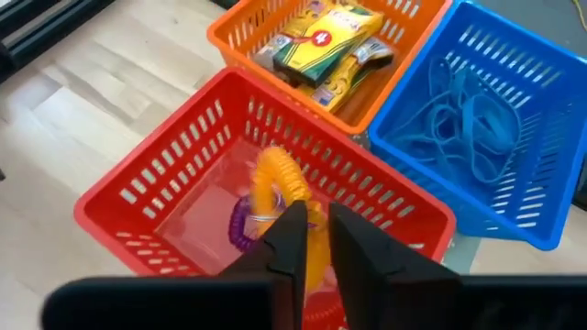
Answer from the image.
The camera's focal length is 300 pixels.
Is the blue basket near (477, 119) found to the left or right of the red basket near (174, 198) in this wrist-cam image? Right
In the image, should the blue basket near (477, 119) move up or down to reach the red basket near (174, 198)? Down
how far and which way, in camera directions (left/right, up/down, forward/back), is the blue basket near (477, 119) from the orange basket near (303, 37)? Right by 14 centimeters / down by 6 centimeters / forward by 2 centimeters
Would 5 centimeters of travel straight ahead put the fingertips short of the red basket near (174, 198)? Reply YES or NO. YES
